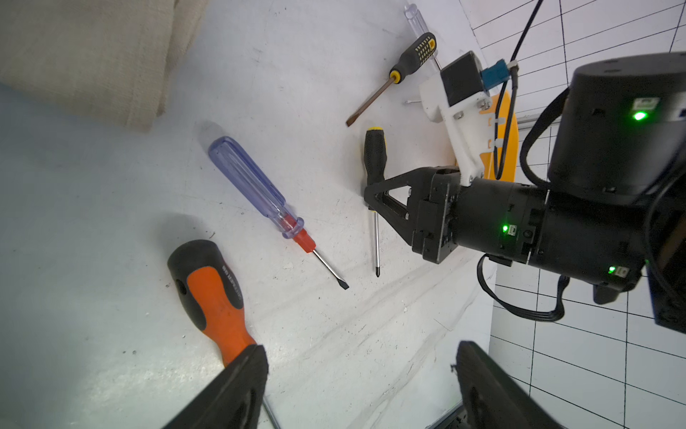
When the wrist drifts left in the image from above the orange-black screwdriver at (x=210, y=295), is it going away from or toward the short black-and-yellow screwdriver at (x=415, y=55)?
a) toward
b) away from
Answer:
b
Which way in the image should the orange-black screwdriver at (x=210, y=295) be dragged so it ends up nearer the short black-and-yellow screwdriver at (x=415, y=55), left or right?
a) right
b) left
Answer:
a
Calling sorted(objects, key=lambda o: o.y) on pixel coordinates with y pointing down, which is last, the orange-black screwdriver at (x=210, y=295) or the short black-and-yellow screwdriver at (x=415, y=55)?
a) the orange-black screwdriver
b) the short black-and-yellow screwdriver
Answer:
a
